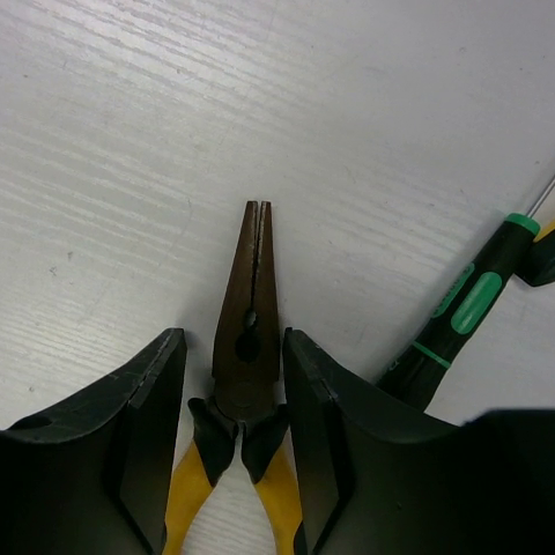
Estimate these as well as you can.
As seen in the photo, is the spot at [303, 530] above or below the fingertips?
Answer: below
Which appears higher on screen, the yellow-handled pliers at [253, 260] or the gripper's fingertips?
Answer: the yellow-handled pliers at [253, 260]
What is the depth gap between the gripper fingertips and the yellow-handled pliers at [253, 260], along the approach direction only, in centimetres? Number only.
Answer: 1.5
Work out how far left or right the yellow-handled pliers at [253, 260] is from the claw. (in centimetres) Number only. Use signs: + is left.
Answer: -0.7
